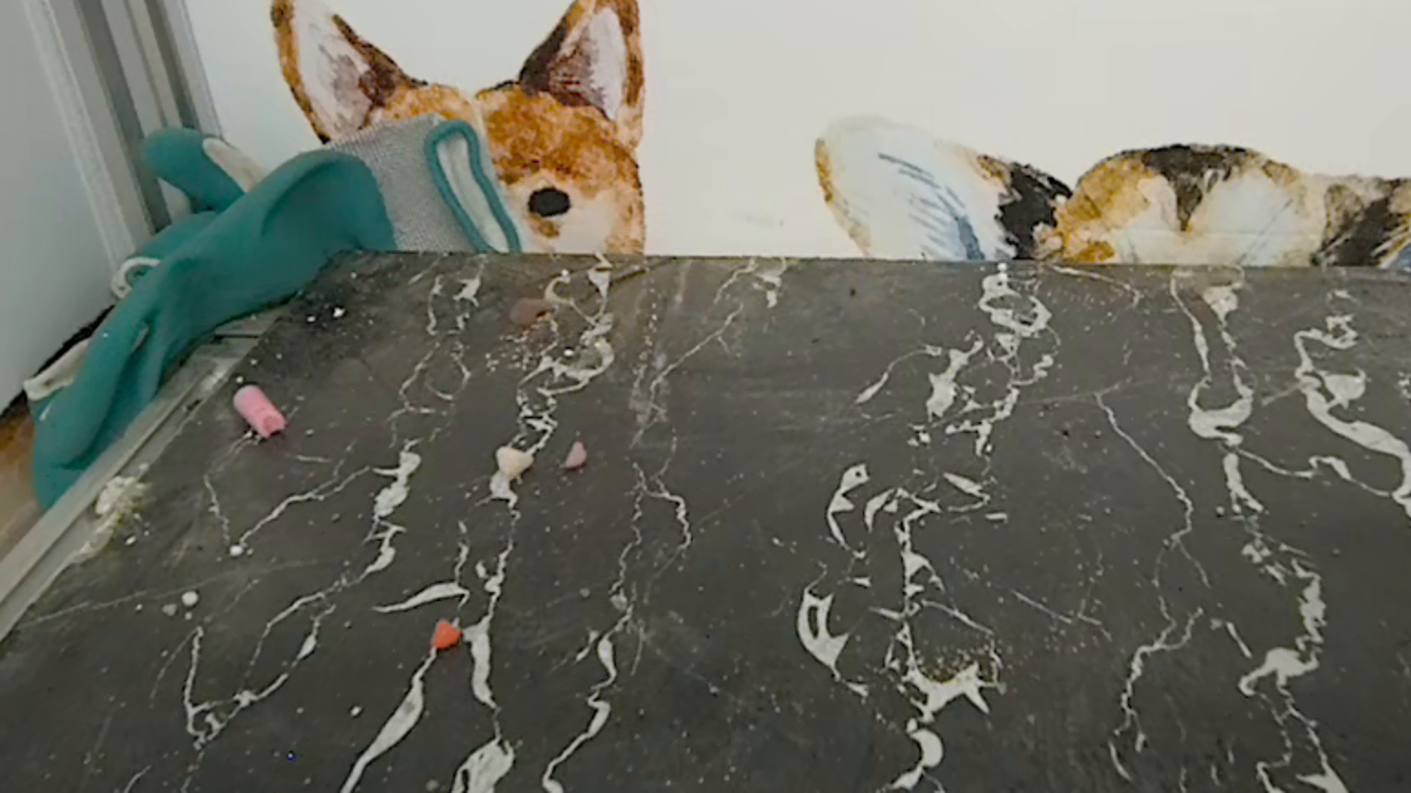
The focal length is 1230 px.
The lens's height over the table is 222 mm.
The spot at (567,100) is 49 mm above the table.
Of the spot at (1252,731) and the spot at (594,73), the spot at (1252,731) is lower.
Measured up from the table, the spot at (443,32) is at 75 mm.
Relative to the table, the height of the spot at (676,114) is 44 mm.
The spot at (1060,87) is 55 mm above the table.
